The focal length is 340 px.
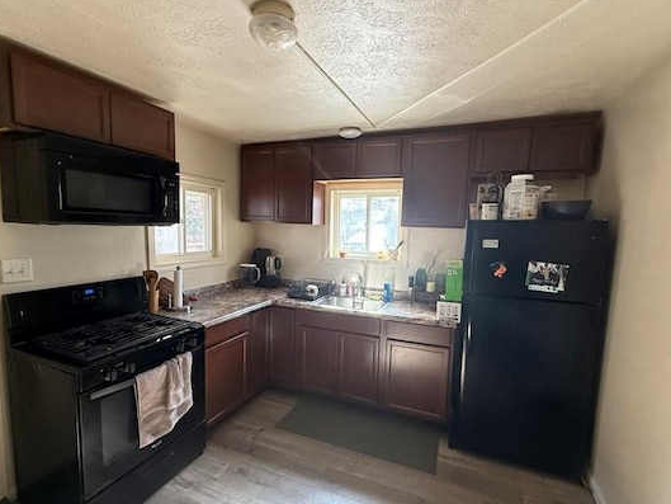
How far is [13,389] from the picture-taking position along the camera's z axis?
1.75 m

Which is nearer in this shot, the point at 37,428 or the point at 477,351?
the point at 37,428

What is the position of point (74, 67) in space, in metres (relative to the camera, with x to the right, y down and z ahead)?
(-1.34, -0.94, 1.77)

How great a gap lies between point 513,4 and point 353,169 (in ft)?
5.95

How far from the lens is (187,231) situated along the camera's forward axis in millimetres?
2988

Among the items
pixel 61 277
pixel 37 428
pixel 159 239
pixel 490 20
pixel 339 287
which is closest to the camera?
pixel 490 20

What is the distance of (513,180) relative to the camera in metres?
2.18

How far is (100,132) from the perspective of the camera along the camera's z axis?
1.88 metres

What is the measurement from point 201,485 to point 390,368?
1.46 metres

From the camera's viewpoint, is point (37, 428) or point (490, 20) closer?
point (490, 20)

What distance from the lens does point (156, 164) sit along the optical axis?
2129 millimetres

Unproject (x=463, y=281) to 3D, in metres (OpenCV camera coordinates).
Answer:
(0.85, 0.20, 2.22)

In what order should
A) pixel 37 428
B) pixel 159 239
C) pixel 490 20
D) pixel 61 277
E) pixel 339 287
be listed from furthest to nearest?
pixel 339 287 > pixel 159 239 > pixel 61 277 > pixel 37 428 > pixel 490 20

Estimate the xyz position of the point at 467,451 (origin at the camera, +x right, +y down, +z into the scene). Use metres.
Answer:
(0.92, 1.38, 2.30)

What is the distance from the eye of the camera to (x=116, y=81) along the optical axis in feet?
6.38

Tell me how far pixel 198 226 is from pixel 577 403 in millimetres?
3151

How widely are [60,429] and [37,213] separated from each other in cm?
103

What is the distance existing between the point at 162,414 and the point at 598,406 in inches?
100

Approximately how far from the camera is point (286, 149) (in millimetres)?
3215

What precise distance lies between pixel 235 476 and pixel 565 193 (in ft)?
10.0

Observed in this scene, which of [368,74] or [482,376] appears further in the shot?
[482,376]

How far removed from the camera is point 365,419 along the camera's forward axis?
105 inches

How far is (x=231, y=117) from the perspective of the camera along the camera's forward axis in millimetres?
2574
